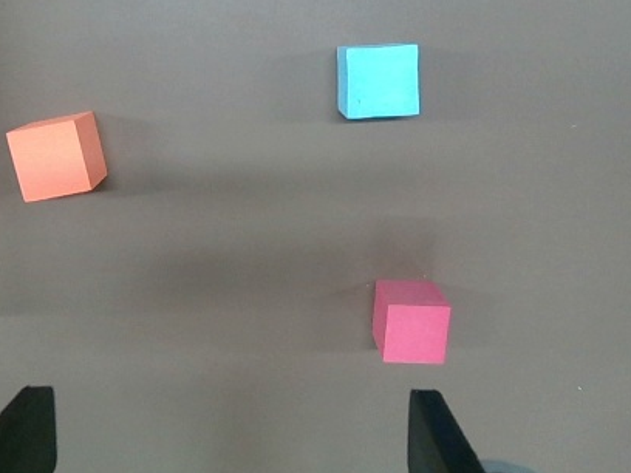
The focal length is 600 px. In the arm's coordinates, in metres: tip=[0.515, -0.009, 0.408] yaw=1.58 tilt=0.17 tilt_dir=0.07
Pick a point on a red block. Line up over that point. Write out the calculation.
Red block: pixel (410, 308)
Spot straight below the gripper: (256, 130)
Offset right in the picture ≈ 0.138 m
Offset up in the picture ≈ -0.157 m
Picture right, in the arm's axes = (cos(yaw), sin(yaw)) = (cos(1.58), sin(1.58)) = (-0.009, 1.000)
Picture up, in the arm's axes = (-sin(yaw), cos(yaw)) = (-1.000, -0.009)
Move = offset right × picture right + offset up × picture up = 0.138 × (-0.009, 1.000) + (-0.157) × (-1.000, -0.009) = (0.156, 0.139) m
Goal = tip + move = (0.515, -0.009) + (0.156, 0.139) = (0.671, 0.130) m
Distance to move = √(0.156² + 0.139²) = 0.209 m
Lined up before the move (within 0.02 m)? 0.209 ≥ 0.02, so no
